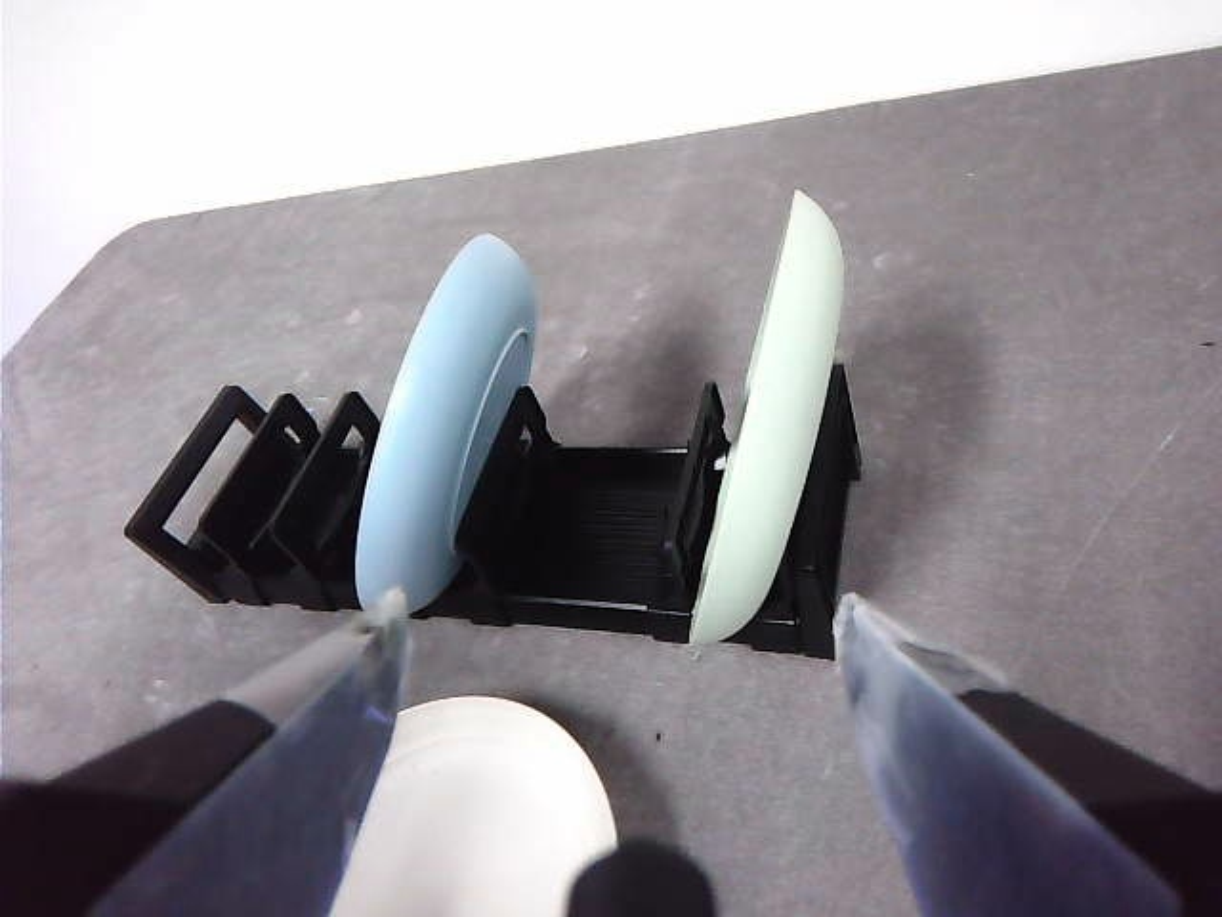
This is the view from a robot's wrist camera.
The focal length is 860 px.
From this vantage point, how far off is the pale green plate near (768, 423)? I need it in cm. 28.6
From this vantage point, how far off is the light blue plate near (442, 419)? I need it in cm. 35.5
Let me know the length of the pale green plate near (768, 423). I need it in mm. 171
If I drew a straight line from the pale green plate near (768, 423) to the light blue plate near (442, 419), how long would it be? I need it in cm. 14.1
